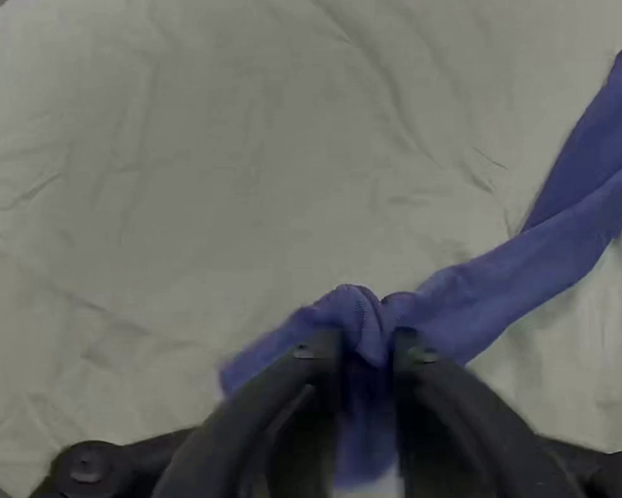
Q: Roughly how far is the point at (579, 125) from the point at (413, 31) in the actual scene? (Unit: cm)
A: 15.7
Q: depth of the point at (590, 443)
(Unit: cm)
A: 14.5
Q: Depth of the point at (91, 51) from the viewer? (Unit: cm)
A: 24.4
